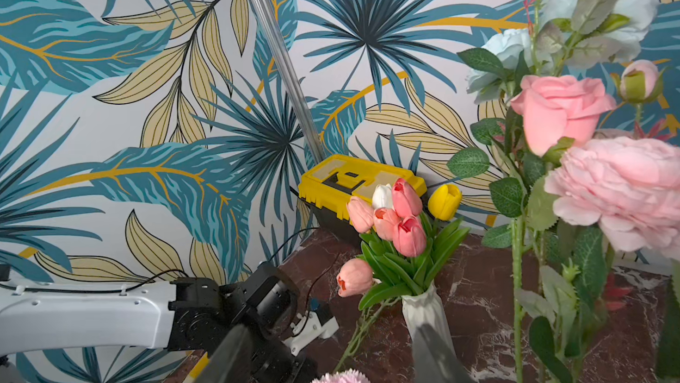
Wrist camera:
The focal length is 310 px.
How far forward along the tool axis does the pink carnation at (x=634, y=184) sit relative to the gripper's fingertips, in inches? About 3.3 in along the axis.
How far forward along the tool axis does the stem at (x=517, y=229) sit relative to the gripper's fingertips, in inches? About 6.1 in along the axis.
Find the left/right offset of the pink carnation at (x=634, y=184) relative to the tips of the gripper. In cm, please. Close to 16.2 cm to the right.
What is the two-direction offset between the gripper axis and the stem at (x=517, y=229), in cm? The gripper should go 16.0 cm to the right and 8.0 cm down.
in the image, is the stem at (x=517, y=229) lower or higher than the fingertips The stem at (x=517, y=229) is higher in the image.
